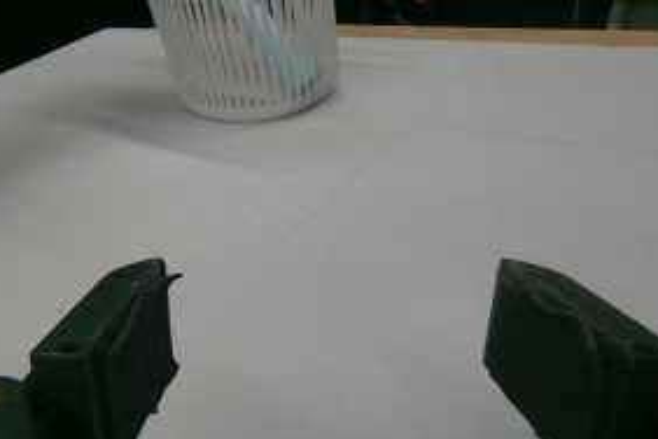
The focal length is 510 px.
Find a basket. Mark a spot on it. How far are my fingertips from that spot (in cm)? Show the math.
Where the fingertips would meet: at (328, 319), depth ≈ 11.2 cm
Basket: at (246, 57), depth ≈ 31.5 cm
Ahead = object depth − fingertip depth = 31.5 − 11.2 = 20.3 cm
Right of the fingertips ≈ -3.5 cm
Down from the fingertips ≈ -14.8 cm
Distance = √(ahead² + right² + down²) = √(20.3² + (-3.5)² + (-14.8)²) = 25.4 cm
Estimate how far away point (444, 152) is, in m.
0.28
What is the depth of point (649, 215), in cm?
20.9
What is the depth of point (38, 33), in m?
0.75
